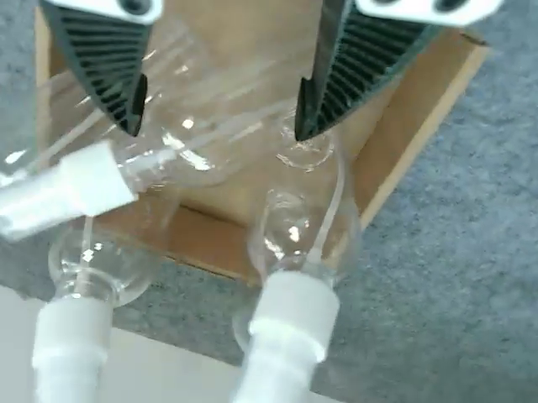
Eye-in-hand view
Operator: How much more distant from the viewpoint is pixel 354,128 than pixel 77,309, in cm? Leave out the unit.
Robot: 7.0
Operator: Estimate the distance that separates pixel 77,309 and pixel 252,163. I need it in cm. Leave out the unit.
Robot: 11.8
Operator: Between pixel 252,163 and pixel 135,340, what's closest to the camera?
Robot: pixel 252,163
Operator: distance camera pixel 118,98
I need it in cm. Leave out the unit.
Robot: 10.3
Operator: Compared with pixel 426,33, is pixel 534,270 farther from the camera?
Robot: Yes.
